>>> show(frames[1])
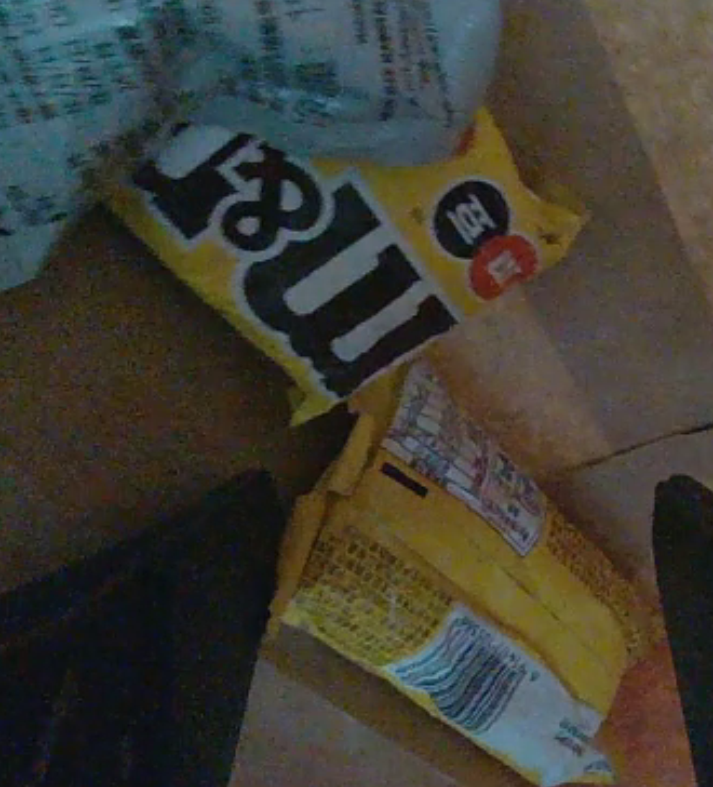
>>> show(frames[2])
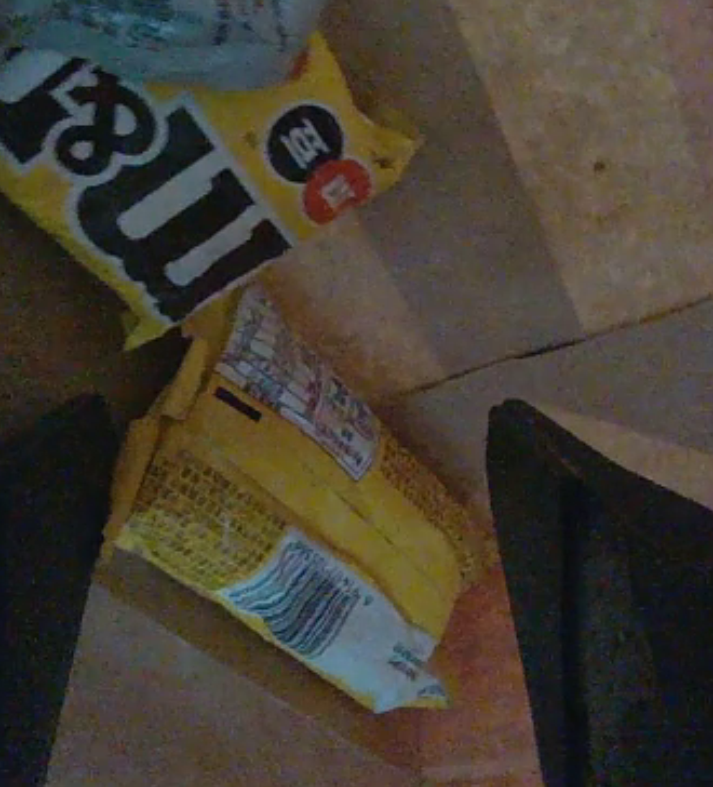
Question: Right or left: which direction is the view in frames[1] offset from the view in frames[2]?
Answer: left

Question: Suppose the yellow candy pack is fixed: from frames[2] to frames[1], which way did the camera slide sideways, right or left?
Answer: left

